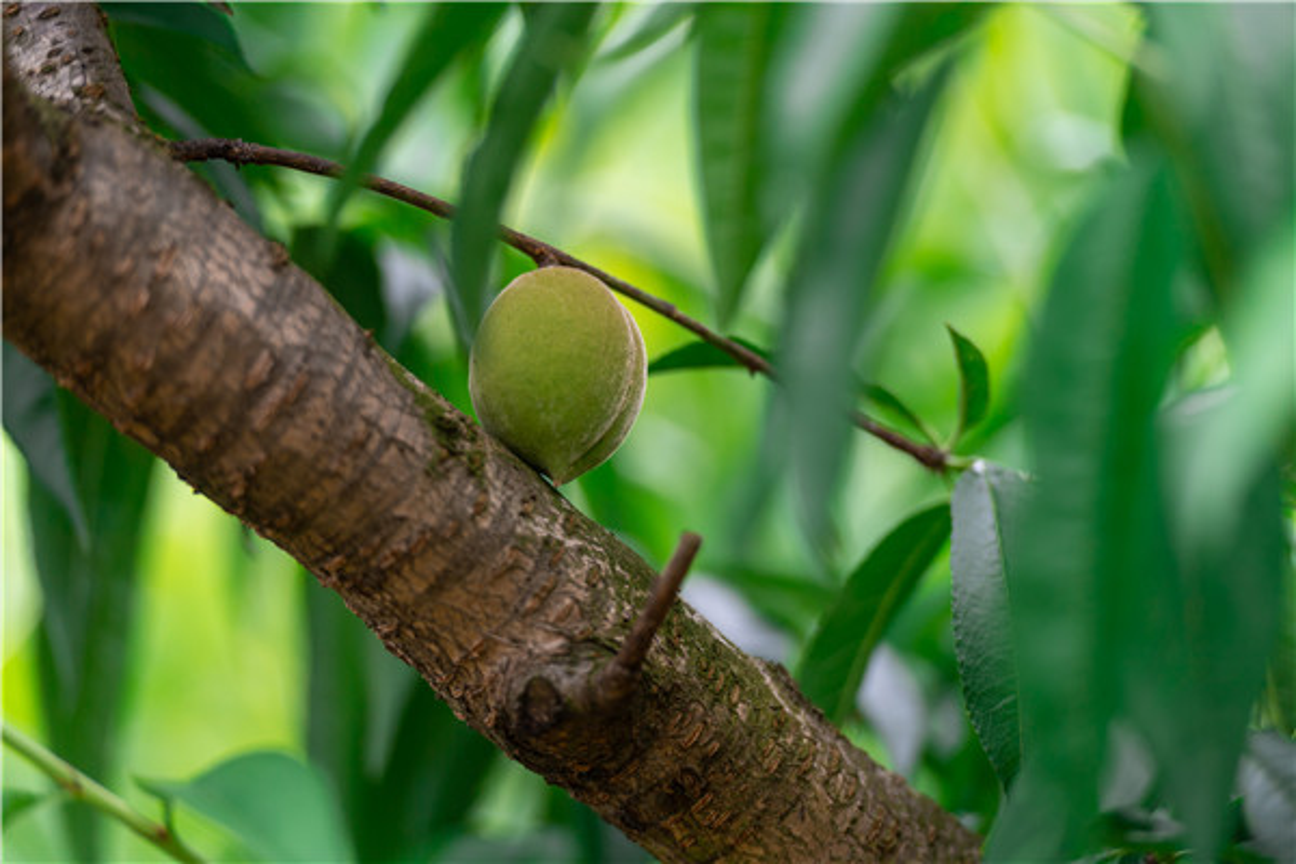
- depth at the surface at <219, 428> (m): 0.364
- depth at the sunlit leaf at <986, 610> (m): 0.423
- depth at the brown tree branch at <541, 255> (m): 0.459
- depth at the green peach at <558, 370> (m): 0.433
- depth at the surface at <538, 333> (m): 0.432
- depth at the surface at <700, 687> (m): 0.407
